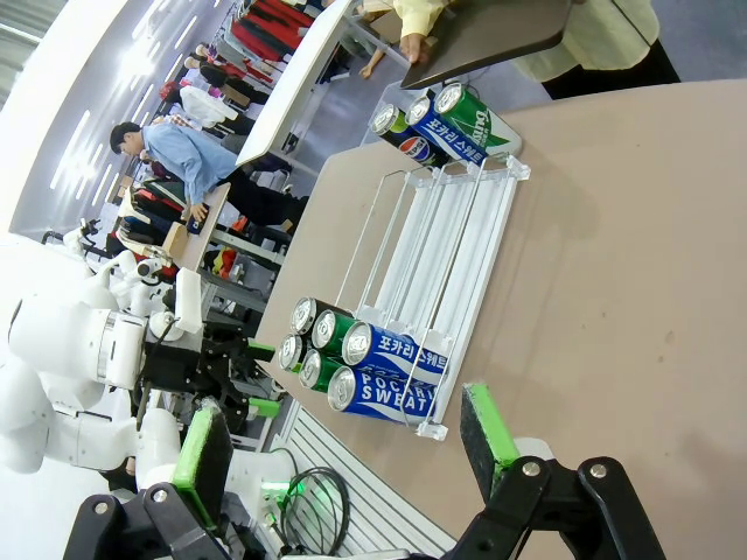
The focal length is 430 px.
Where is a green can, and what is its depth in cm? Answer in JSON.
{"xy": [333, 326], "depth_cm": 52.9}
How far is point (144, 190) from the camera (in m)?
3.27
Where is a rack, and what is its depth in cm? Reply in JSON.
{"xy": [424, 291], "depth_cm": 62.2}
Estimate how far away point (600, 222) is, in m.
0.43
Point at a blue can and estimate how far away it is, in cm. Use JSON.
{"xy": [424, 119], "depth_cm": 55.5}
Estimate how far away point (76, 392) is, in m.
0.40
